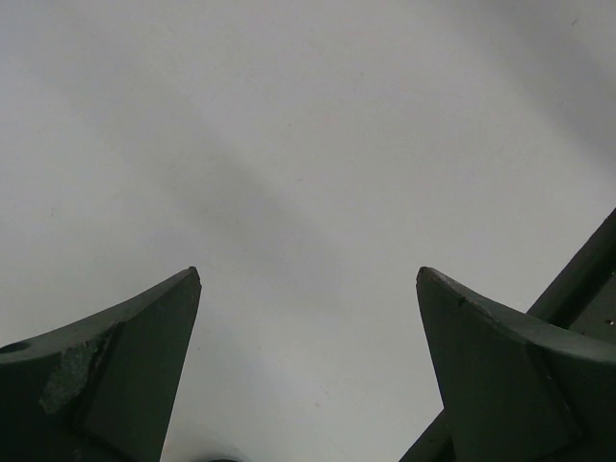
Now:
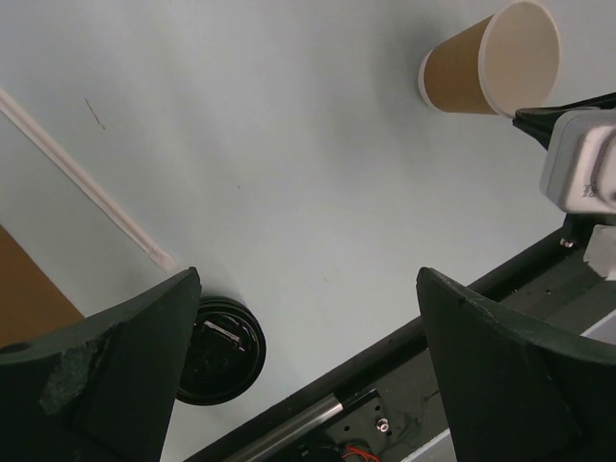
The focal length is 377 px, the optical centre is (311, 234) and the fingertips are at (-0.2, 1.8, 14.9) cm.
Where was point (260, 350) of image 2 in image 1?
out of view
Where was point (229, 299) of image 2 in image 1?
[226, 457]
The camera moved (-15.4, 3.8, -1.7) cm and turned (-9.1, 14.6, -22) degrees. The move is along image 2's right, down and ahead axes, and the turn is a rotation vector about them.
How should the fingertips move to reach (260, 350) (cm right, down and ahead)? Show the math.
Same point in image 1: out of view, so can't triangulate
Estimated depth: about 32.8 cm
Right of the camera = (x - centre x) * depth / focal length = (260 - 311) * 32.8 / 377 = -4.4 cm
Down from the camera = (y - centre y) * depth / focal length = (350 - 234) * 32.8 / 377 = 10.1 cm
From the fingertips = (right, down, depth) - fingertips = (-4.4, 10.1, 32.8) - (-0.2, 1.8, 14.9) = (-4.2, 8.3, 17.9) cm
Between the fingers? no
